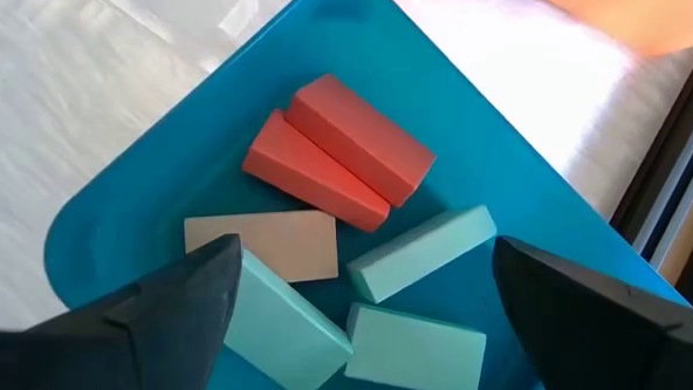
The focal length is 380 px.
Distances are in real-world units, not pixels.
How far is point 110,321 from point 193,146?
0.09 m

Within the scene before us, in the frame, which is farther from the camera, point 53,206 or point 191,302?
point 53,206

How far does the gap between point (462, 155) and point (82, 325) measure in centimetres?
13.2

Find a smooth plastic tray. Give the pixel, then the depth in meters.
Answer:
(512, 177), 0.143 meters

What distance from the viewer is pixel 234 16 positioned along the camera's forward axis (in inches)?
6.97

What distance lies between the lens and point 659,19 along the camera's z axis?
19.6 cm

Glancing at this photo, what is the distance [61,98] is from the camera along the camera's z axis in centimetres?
15.9

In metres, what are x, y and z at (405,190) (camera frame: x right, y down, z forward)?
(0.023, -0.002, 0.150)

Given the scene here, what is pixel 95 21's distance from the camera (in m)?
0.16

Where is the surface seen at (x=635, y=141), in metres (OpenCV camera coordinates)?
(0.165, -0.031, 0.220)

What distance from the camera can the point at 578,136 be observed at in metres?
0.21

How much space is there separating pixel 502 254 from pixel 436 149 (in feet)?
0.20

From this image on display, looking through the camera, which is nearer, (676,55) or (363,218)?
(363,218)

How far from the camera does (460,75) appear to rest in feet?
0.41

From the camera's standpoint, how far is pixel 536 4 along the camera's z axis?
0.21 metres

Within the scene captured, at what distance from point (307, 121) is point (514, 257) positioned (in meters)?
0.09

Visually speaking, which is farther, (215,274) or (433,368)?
(433,368)

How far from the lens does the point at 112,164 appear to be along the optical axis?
0.324ft
